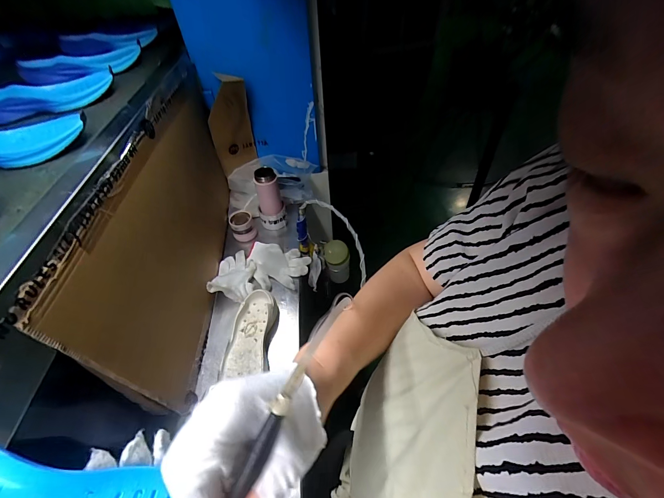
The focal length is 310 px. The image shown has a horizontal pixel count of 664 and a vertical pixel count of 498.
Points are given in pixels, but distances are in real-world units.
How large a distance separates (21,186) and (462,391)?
22.67 inches

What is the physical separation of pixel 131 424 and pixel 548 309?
2.509ft

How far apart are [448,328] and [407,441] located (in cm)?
8.6

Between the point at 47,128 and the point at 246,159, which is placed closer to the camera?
the point at 47,128

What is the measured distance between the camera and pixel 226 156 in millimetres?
962

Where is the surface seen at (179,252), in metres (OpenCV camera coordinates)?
(-0.355, 0.008, 0.716)

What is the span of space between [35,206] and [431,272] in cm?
48.6

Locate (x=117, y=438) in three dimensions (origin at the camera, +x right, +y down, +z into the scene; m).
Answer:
(-0.424, 0.374, 0.608)

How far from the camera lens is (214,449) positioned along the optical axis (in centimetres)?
18.1

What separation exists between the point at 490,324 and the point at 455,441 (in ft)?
0.257

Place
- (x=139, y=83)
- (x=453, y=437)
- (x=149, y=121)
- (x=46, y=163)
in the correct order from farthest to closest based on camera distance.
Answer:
(x=139, y=83) → (x=149, y=121) → (x=46, y=163) → (x=453, y=437)

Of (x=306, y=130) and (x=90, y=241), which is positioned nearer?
(x=90, y=241)

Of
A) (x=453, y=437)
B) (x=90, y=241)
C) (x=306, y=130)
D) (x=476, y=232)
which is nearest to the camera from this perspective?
(x=453, y=437)

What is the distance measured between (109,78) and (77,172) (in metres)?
0.308

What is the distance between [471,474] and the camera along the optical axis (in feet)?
0.580

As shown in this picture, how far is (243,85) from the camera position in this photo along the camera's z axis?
2.763ft

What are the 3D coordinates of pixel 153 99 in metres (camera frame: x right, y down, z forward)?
(-0.350, -0.294, 0.605)

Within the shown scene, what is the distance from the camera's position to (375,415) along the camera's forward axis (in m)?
0.278

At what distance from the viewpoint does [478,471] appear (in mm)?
174

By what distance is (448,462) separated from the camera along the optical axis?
7.46 inches

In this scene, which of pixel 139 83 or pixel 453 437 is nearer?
pixel 453 437

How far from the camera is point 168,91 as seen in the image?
65.0 cm

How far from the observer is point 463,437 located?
0.188 m
